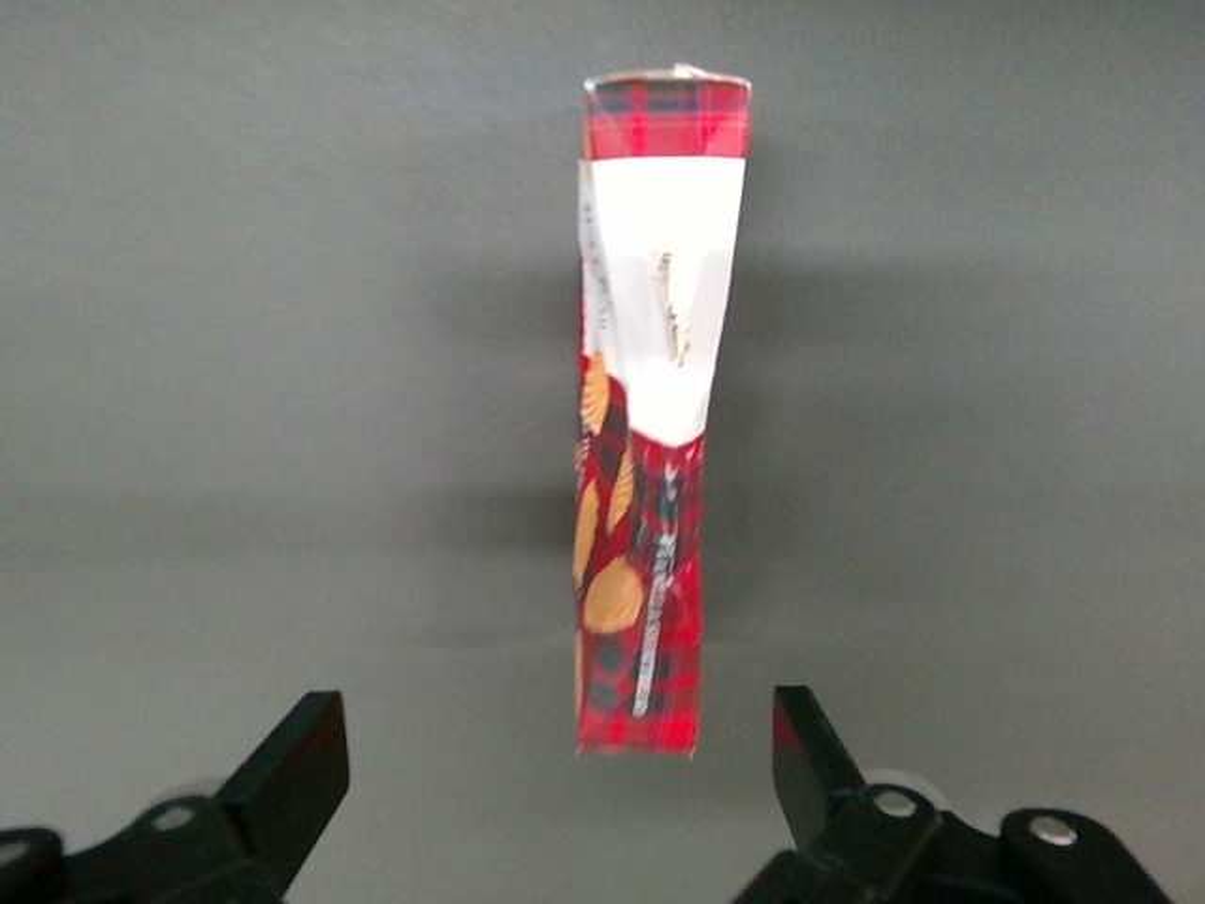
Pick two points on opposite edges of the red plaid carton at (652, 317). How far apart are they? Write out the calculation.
Real size ~ 20.9 cm
Edges: (623, 751), (669, 70)
Apparent size = sqrt((669 - 623)**2 + (751 - 70)**2) = 683 px
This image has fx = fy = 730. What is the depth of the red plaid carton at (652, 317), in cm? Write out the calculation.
Depth = focal length * real size / apparent size = 730 * 20.9 / 683 = 22.3 cm
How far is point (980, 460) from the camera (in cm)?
32.2
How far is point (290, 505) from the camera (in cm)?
32.5
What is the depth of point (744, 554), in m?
0.336
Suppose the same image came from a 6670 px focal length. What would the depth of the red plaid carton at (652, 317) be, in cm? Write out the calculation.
Depth = focal length * real size / apparent size = 6670 * 20.9 / 683 = 204.1 cm
